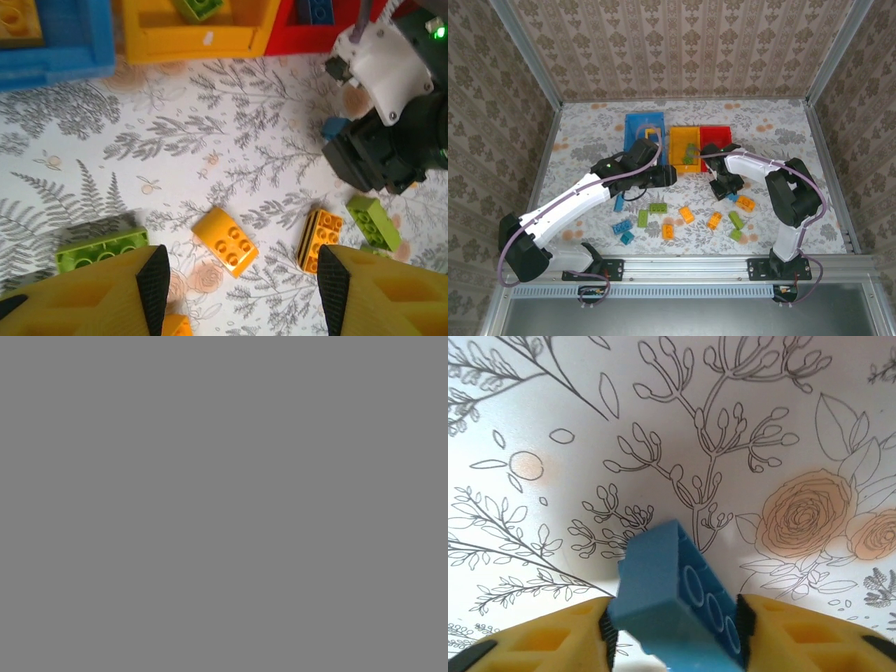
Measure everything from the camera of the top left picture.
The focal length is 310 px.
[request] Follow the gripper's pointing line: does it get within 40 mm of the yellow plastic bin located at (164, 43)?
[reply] no
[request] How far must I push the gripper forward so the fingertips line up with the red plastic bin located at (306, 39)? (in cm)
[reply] approx. 23.6 cm
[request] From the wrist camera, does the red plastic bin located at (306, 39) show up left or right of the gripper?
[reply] right
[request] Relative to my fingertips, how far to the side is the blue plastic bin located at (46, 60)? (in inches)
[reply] 4.7 in to the left
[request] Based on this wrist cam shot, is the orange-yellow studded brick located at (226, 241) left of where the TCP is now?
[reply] yes
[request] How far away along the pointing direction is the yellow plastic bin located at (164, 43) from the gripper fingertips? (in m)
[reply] approx. 0.173 m
